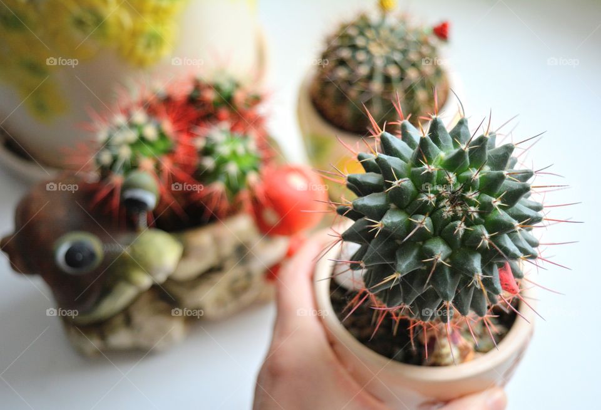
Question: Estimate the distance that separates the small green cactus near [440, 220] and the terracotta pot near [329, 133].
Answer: 14.0 centimetres

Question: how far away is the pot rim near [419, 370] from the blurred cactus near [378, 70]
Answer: About 14.2 centimetres apart.

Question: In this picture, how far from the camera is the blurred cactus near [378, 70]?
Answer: The camera is 36.1 centimetres from the blurred cactus near [378, 70].

